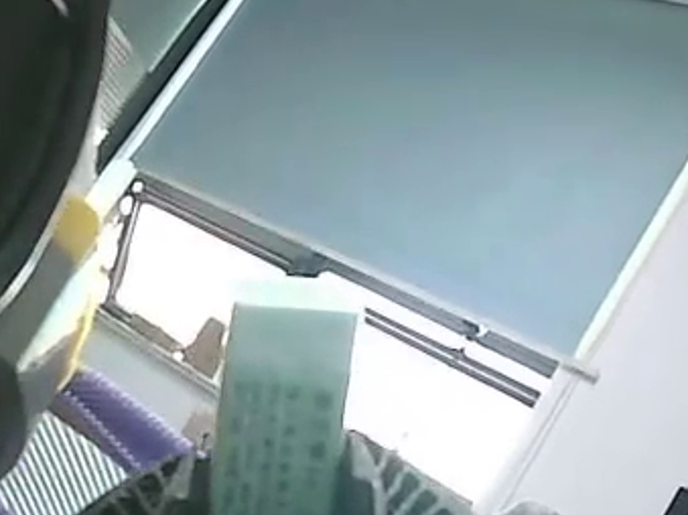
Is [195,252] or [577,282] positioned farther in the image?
[195,252]

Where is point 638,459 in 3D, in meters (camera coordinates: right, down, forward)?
(0.647, 0.445, 2.036)

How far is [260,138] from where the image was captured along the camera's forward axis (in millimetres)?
2793

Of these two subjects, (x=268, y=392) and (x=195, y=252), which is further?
(x=195, y=252)

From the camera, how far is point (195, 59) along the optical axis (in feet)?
9.817

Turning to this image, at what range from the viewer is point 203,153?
9.513 ft

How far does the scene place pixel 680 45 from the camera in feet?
7.221

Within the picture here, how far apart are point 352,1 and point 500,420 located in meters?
1.285

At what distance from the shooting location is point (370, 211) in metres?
2.542

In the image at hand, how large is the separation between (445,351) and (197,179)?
0.998m

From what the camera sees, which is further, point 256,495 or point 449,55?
point 449,55

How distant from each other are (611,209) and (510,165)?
0.941 feet

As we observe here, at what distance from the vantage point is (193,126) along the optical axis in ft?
9.658

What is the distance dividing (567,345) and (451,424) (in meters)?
0.378

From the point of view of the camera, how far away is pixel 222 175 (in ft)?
9.310

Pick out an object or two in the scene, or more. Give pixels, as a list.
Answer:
- pale green flat strip (285, 372)

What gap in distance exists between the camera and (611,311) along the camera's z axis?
2.129m

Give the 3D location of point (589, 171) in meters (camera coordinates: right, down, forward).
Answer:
(0.588, -0.206, 2.242)
